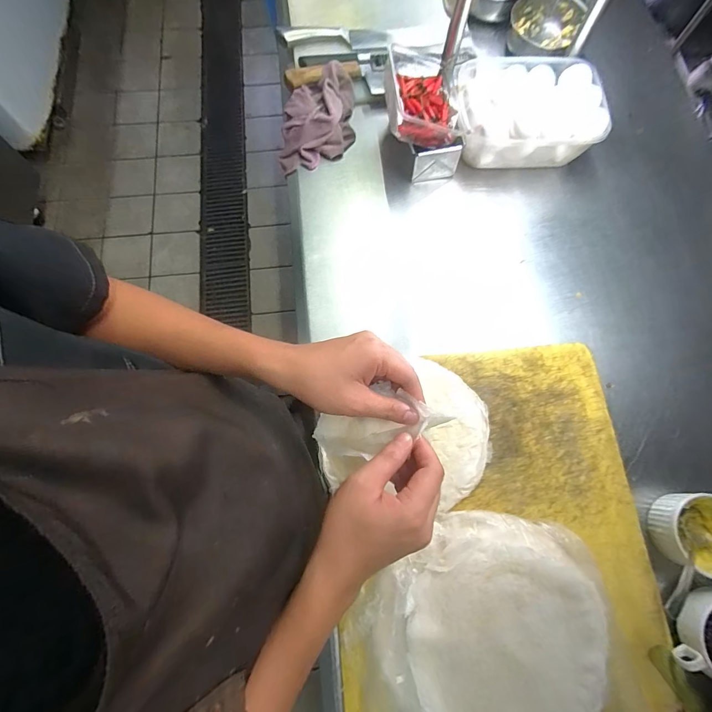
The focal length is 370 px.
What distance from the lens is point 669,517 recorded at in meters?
0.48

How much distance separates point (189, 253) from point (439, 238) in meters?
1.31

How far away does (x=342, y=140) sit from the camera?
0.64 meters

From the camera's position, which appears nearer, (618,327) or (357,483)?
(357,483)

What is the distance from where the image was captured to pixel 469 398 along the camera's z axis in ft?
1.65

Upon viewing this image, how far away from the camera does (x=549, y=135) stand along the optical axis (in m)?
0.57

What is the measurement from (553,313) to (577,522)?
0.30 m

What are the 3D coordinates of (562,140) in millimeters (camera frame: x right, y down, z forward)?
(325, -340, 583)

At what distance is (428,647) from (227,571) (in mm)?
293

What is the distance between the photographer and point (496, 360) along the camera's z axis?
1.775 feet

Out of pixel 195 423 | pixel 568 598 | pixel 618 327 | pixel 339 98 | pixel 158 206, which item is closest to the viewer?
pixel 195 423

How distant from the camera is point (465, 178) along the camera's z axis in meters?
0.65

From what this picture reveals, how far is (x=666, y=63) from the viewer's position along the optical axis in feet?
2.44

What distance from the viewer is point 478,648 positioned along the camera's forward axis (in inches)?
15.58

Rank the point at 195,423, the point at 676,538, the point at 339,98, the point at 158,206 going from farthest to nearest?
the point at 158,206 → the point at 339,98 → the point at 676,538 → the point at 195,423

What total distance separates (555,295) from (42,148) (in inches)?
84.80

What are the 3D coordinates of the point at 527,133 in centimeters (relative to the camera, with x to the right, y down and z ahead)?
(26.7, -34.7, 57.7)

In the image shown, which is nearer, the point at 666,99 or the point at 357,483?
the point at 357,483

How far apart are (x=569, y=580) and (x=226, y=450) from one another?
40.4cm

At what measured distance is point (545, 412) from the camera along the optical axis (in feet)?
1.71

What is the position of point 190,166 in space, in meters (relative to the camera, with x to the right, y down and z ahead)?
(-0.750, -0.861, 1.682)

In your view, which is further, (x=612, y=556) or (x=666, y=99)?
(x=666, y=99)

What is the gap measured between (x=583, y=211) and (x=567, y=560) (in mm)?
547
